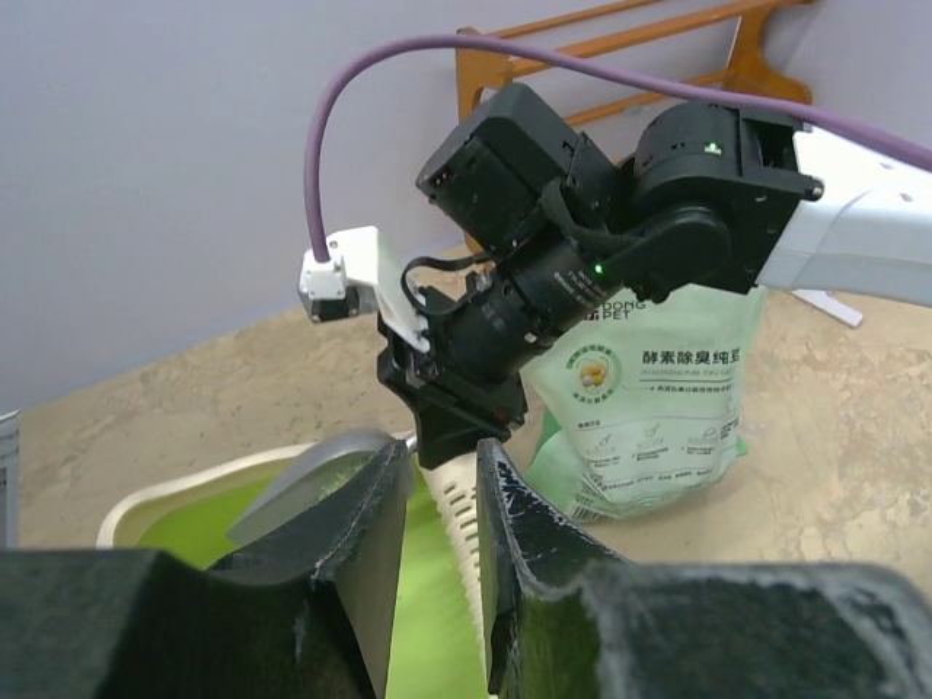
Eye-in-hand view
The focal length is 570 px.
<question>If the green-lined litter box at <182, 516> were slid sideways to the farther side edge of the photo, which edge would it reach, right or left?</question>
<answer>Right.</answer>
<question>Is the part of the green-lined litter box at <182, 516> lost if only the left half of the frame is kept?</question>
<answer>No.</answer>
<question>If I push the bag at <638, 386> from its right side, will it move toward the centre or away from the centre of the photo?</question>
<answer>Toward the centre.</answer>
